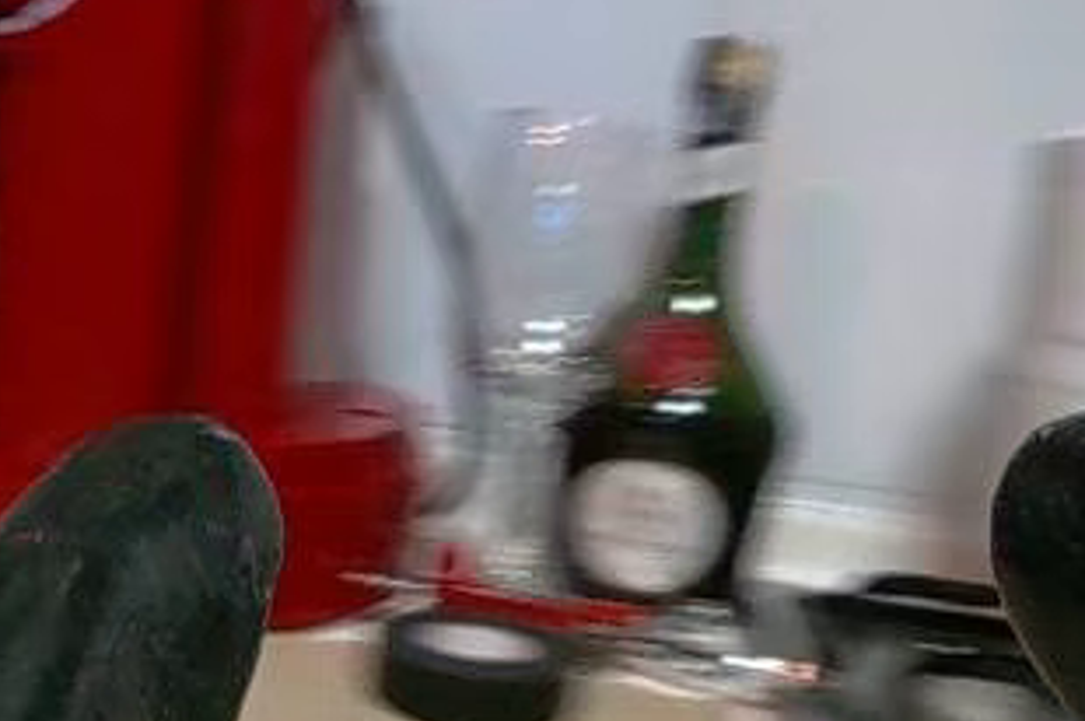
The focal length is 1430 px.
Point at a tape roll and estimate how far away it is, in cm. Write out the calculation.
Location: (474, 670)
Endpoints: (380, 655), (566, 703)
Size in pixels = sqrt((566 - 380)^2 + (703 - 655)^2) = 192 px
True size ≈ 6.1 cm
Distance = focal length * true size / size in pixels = 1430 * 6.1 / 192 = 45.4 cm
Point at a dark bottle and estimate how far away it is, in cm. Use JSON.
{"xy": [670, 414], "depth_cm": 57.7}
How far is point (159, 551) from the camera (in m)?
0.080
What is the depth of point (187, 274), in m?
0.501
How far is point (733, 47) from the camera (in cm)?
59.5
